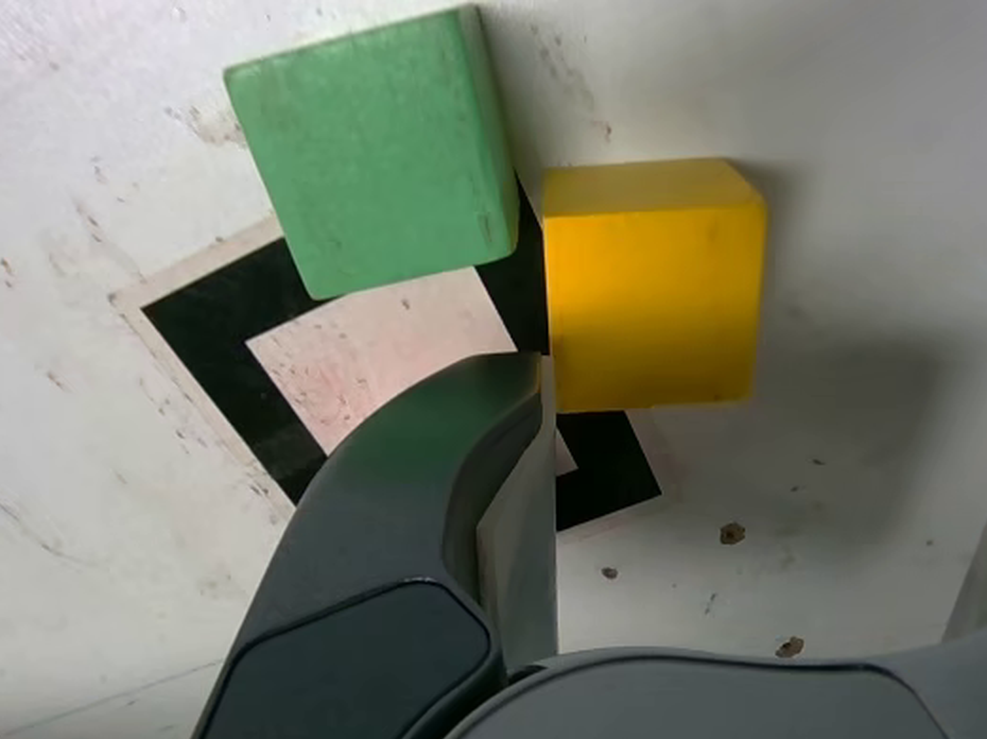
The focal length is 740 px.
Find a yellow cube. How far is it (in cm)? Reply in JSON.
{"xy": [653, 244], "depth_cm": 12.7}
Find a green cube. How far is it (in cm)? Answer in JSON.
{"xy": [371, 127], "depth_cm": 12.3}
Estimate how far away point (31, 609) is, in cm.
24.5
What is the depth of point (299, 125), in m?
0.124
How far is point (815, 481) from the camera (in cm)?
20.5
